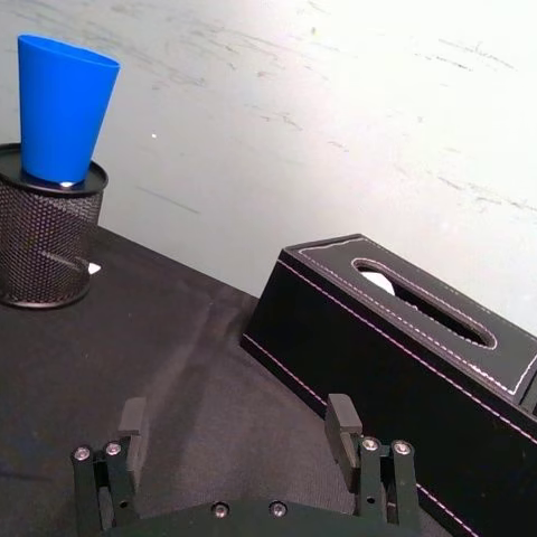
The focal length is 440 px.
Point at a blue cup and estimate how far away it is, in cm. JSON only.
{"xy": [67, 81], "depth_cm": 26.2}
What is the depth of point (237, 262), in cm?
74.0
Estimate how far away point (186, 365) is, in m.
0.33
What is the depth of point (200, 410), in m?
0.29
